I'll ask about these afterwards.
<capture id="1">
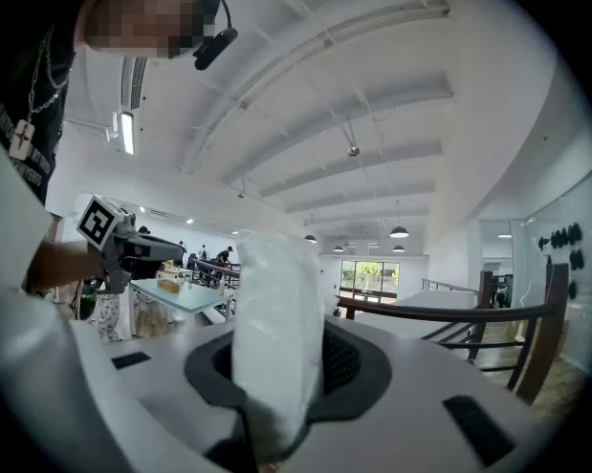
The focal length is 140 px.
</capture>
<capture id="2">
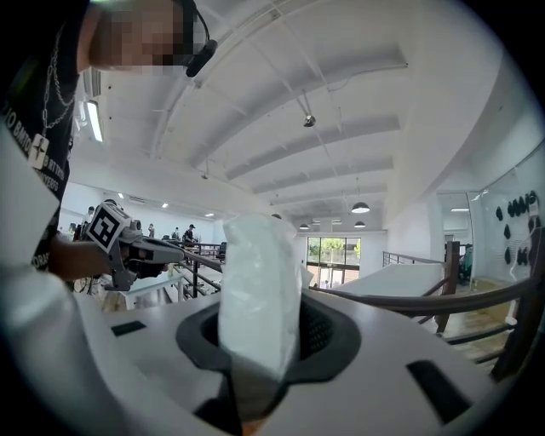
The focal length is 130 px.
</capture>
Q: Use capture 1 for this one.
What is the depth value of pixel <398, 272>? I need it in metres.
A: 5.71 metres.
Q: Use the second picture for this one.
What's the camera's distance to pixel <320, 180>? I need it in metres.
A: 4.22 metres.
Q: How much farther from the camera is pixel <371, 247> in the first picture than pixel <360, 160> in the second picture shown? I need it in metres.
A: 3.30 metres.
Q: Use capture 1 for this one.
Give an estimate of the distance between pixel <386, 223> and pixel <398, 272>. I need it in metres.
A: 2.39 metres.
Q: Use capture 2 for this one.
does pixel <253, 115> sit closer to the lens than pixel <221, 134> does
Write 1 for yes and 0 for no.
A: 1
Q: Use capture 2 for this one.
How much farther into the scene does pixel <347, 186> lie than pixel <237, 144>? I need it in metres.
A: 1.42 metres.
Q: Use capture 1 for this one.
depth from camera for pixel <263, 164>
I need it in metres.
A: 3.49 metres.
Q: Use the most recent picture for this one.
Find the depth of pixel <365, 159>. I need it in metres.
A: 3.06 metres.
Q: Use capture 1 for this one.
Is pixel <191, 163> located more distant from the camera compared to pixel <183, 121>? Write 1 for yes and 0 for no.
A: 1
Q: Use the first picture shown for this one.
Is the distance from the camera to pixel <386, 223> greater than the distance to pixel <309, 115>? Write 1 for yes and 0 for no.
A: 1
